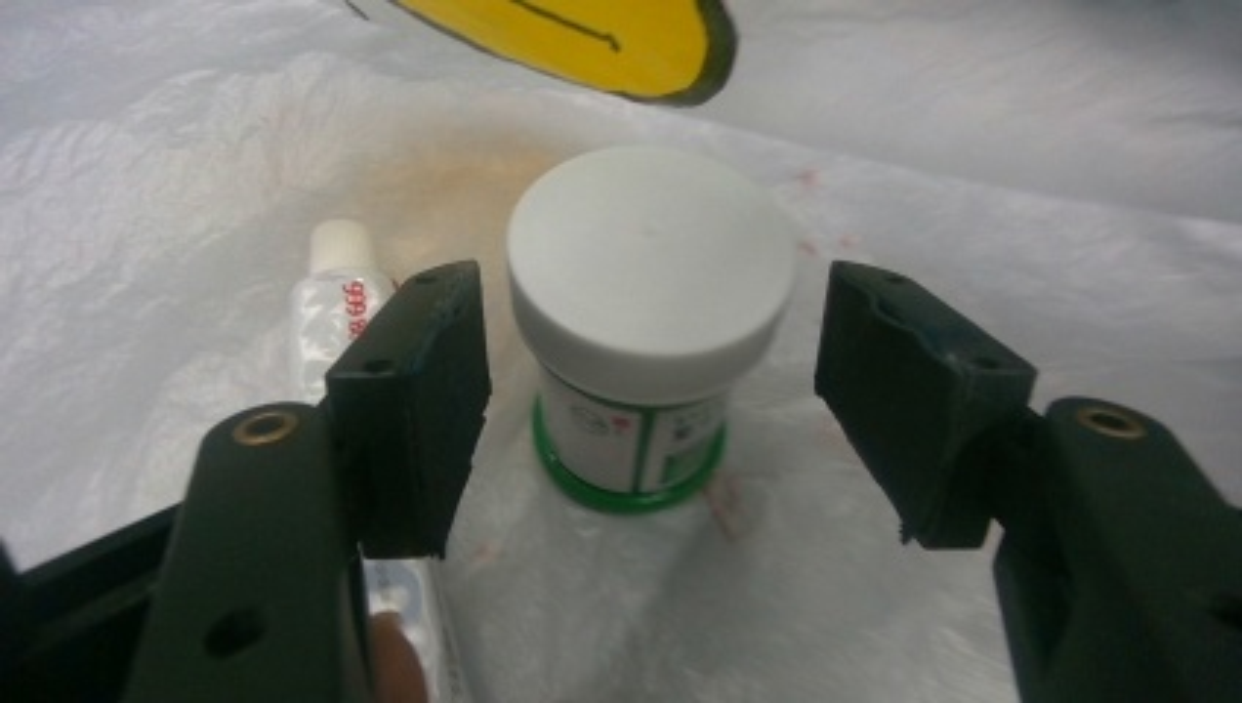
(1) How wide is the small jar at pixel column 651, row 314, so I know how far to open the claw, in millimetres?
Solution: Around 33 millimetres
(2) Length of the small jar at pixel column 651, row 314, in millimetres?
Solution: Around 63 millimetres
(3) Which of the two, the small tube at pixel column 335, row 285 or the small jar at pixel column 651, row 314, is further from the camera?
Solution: The small tube
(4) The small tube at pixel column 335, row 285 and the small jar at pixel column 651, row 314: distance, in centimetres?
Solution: Around 7.4 centimetres
